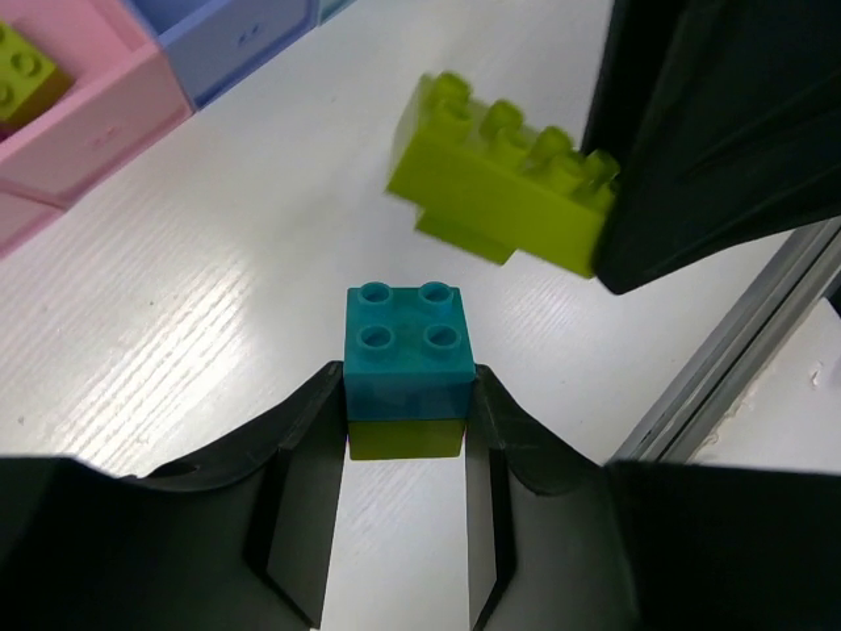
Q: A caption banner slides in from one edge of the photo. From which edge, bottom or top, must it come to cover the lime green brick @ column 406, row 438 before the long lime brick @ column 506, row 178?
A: bottom
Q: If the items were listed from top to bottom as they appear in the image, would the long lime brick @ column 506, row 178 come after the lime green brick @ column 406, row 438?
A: no
